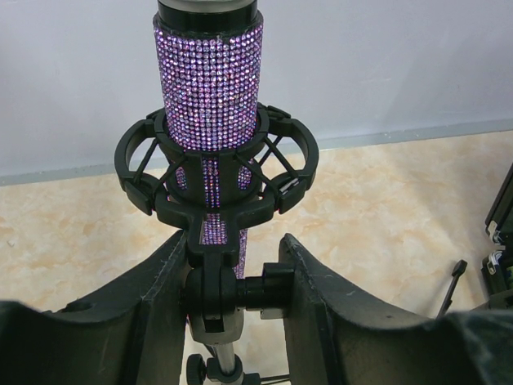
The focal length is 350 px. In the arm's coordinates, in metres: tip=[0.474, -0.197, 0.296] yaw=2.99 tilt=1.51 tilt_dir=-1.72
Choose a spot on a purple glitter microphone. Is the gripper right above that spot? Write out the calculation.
Purple glitter microphone: pixel (207, 30)
Spot straight below the gripper: (233, 242)
Offset right in the image ≈ -0.007 m
Offset up in the image ≈ 0.037 m
Image right, in the arm's axes = (cos(yaw), sin(yaw)) = (cos(2.99), sin(2.99)) = (-0.989, 0.151)
Image up, in the arm's axes = (-sin(yaw), cos(yaw)) = (-0.151, -0.989)
Move = offset right × image right + offset up × image up = -0.007 × (-0.989, 0.151) + 0.037 × (-0.151, -0.989) = (0.001, -0.038) m
New position = tip + move = (0.474, -0.197) + (0.001, -0.038) = (0.475, -0.235) m
Distance to move = √(0.001² + (-0.038)²) = 0.038 m
Lined up (within 0.02 m)? 0.038 ≥ 0.02, so no
